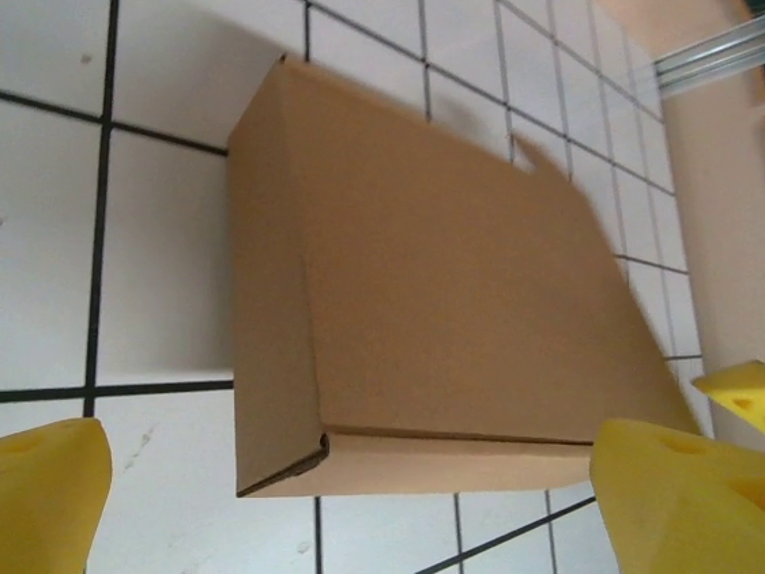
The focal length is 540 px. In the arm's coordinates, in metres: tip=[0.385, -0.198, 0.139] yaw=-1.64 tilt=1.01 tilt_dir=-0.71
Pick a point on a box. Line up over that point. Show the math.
Box: at (441, 332)
Going straight down, the gripper lands at: (90, 427)
Offset right in the image ≈ 0.080 m
Offset up in the image ≈ 0.032 m
Image right, in the arm's axes = (cos(yaw), sin(yaw)) = (cos(-1.64), sin(-1.64)) = (-0.069, -0.998)
Image up, in the arm's axes = (-sin(yaw), cos(yaw)) = (0.998, -0.069)
Move = offset right × image right + offset up × image up = 0.080 × (-0.069, -0.998) + 0.032 × (0.998, -0.069) = (0.026, -0.082) m
Goal = tip + move = (0.385, -0.198) + (0.026, -0.082) = (0.411, -0.280) m
Distance to move = √(0.026² + (-0.082)²) = 0.086 m
Lined up already (within 0.02 m)? 0.086 ≥ 0.02, so no
